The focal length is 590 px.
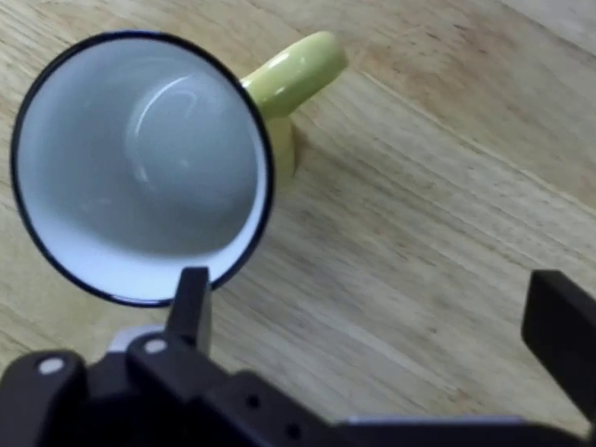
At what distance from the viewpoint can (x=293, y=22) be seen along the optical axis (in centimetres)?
26.4

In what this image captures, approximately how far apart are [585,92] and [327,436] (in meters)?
0.221

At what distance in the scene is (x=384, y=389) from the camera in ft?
0.971

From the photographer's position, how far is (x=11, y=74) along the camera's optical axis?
0.288m

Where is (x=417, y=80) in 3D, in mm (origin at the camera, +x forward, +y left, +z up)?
(262, -52, 63)

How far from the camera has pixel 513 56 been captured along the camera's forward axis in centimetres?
25.4

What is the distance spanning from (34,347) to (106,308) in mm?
52

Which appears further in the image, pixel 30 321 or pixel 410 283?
pixel 30 321

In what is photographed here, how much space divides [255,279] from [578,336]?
0.578ft

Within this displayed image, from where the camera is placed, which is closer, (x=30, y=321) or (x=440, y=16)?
(x=440, y=16)

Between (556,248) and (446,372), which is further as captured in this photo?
(446,372)

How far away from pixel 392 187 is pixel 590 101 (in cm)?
8.8

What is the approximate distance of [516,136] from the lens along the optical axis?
26.1 centimetres

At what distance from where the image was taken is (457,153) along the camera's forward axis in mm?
266

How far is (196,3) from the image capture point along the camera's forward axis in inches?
10.54

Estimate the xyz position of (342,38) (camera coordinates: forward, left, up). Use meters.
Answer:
(0.262, -0.019, 0.082)

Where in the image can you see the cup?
[138, 167]

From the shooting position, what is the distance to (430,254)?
278 millimetres
